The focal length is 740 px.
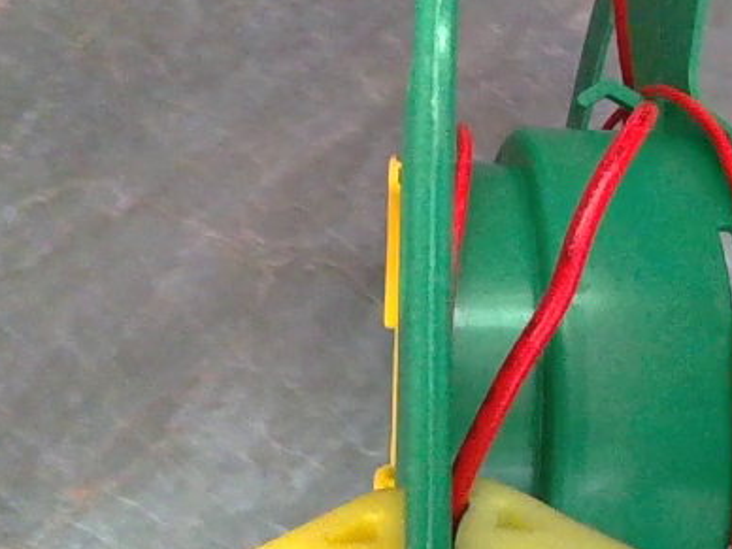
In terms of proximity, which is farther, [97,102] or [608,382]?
[97,102]

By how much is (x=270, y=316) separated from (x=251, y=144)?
0.074 meters

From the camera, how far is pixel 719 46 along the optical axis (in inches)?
12.48

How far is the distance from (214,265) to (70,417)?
0.285 feet

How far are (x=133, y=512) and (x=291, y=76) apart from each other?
196 mm

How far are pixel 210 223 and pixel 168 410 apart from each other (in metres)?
0.081

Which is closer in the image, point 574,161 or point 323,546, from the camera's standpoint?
point 323,546

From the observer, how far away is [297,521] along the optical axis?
32.2 centimetres

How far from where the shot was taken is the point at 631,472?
0.107 meters

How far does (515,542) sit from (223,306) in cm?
25.8

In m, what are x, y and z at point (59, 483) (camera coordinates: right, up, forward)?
(-0.127, -0.087, 0.324)

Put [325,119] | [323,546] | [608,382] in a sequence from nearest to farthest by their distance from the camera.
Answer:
[323,546]
[608,382]
[325,119]

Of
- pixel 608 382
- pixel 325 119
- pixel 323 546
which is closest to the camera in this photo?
pixel 323 546

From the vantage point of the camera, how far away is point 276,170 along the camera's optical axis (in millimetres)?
321

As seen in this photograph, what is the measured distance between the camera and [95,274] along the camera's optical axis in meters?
0.323

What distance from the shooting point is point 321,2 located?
1.052 feet

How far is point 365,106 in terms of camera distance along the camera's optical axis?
0.321 meters

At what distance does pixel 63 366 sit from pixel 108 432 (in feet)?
0.110

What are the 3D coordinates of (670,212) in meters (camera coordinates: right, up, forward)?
(0.051, 0.010, 0.119)

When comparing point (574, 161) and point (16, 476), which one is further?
point (16, 476)

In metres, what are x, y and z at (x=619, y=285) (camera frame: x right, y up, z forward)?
(0.039, -0.002, 0.112)

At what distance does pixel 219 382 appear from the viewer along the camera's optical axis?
32.2 centimetres

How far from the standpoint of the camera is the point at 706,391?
0.109 meters
